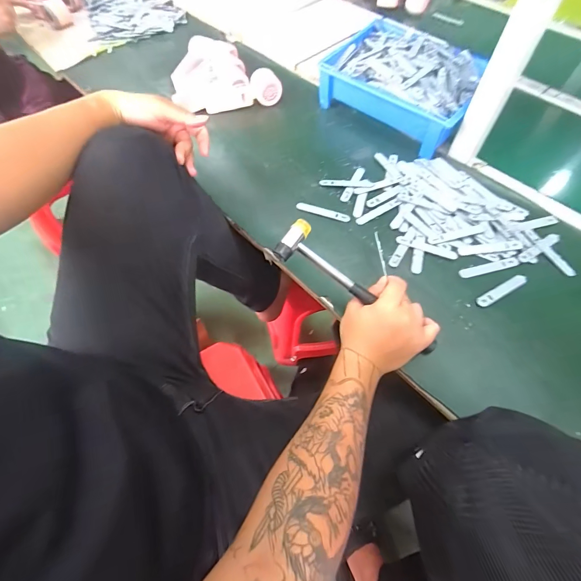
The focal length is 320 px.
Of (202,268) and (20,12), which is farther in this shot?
(20,12)

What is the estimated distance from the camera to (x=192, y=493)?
1.043ft

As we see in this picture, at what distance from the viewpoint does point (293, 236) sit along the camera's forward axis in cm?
42.2

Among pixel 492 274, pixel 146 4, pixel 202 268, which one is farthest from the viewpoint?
pixel 146 4

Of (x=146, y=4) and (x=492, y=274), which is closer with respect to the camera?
(x=492, y=274)

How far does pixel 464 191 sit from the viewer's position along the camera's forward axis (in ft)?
1.88

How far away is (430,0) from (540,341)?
3.626ft

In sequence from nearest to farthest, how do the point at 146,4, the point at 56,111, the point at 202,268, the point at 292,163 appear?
the point at 56,111
the point at 202,268
the point at 292,163
the point at 146,4

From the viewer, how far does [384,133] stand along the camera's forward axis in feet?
2.15

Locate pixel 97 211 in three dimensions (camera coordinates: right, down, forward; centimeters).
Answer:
(-24.3, -9.9, 40.3)

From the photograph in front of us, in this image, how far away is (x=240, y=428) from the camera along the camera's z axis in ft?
1.47

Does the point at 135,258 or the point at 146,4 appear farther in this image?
the point at 146,4

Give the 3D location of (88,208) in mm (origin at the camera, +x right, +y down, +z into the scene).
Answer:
(-251, -102, 398)

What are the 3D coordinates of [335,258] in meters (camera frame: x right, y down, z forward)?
(0.074, -0.052, 0.524)

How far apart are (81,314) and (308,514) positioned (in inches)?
14.68

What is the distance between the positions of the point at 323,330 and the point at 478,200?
2.488 ft

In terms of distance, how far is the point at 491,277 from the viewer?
1.617ft

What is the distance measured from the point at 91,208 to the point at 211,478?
354mm

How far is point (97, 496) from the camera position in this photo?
0.688 feet

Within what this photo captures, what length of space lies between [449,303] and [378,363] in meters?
0.16

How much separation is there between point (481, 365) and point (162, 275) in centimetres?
46.0

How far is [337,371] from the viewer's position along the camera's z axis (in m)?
0.40

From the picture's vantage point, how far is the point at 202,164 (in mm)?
622
